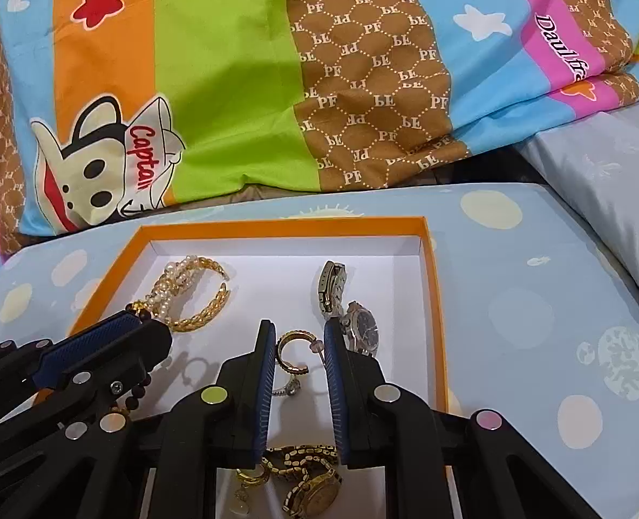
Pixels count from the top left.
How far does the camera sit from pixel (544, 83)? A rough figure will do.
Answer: Estimated at 256 mm.
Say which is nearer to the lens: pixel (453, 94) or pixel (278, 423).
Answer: Pixel (278, 423) is nearer the lens.
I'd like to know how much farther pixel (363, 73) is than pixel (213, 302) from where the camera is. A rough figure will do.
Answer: It's 84 mm farther away.
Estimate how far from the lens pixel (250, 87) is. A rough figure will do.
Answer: Estimated at 286 mm.
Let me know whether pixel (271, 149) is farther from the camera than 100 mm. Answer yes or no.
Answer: Yes
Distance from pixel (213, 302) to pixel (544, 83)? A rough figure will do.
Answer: My estimate is 375 mm.
